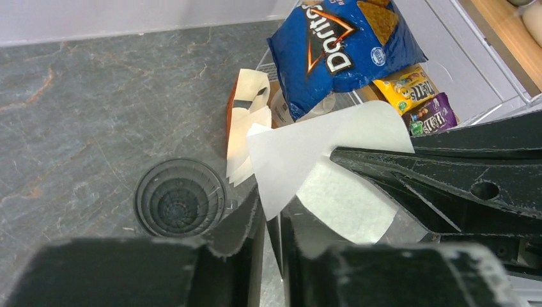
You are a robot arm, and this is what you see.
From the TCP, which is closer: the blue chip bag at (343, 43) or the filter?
the filter

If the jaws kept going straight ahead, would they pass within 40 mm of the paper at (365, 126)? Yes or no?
no

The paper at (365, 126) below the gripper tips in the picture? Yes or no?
no

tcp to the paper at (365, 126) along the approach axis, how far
24 mm

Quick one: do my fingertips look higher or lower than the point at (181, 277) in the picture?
higher

